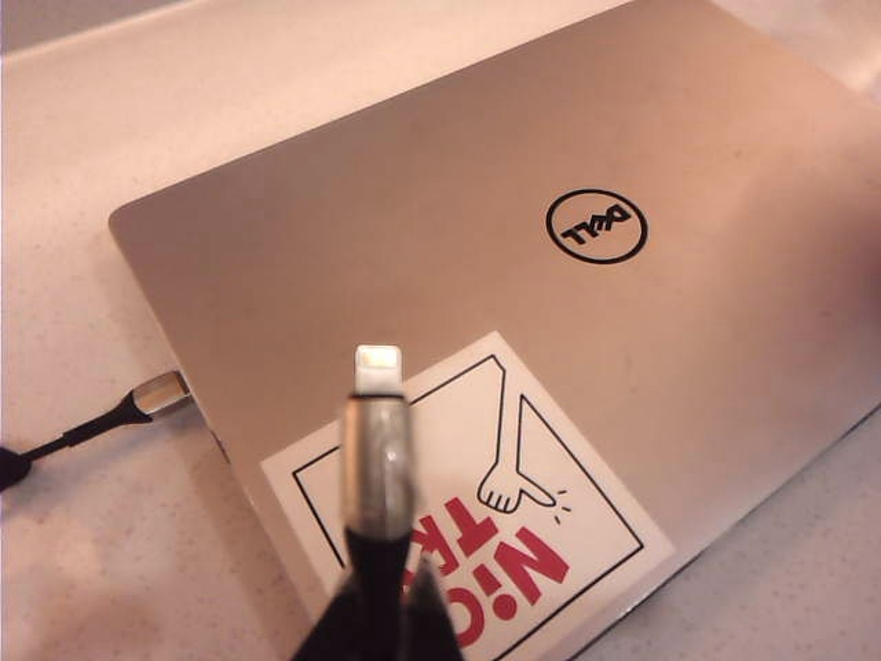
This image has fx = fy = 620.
> What's the along-axis gap between the gripper tips and the sticker near (482, 523)? Tell me briefly.
2.8in from the fingertips.
> The sticker near (482, 523), left or right of the fingertips, and how much? Tell me briefly.
0.7in to the right to line up with the sticker near (482, 523).
